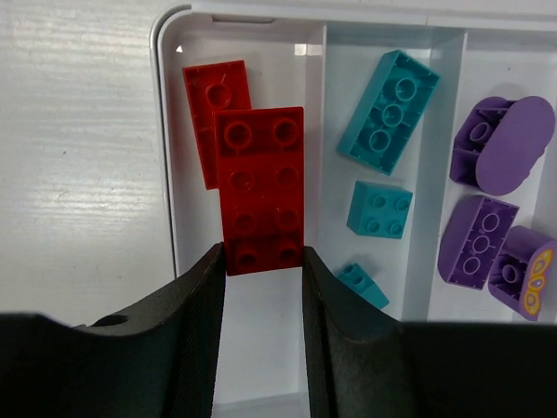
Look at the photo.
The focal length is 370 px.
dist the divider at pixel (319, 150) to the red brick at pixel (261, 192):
8.3cm.
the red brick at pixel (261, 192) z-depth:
13.3cm.
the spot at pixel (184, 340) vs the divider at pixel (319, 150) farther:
The divider at pixel (319, 150).
